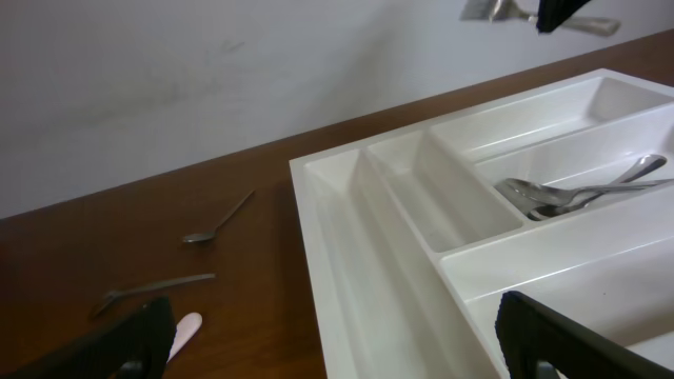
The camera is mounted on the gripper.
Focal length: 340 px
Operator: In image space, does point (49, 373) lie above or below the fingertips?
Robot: below
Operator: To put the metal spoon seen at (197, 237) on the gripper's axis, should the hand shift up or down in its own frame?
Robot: down
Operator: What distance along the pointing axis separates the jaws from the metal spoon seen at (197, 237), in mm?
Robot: 280 millimeters
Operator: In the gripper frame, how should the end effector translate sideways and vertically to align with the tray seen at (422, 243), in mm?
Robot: right by 66 millimeters, then down by 82 millimeters
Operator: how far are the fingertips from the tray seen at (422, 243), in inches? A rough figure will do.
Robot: 7 inches
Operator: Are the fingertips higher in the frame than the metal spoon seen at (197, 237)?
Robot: no
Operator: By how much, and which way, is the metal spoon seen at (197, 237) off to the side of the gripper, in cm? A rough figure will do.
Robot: left by 17 centimeters
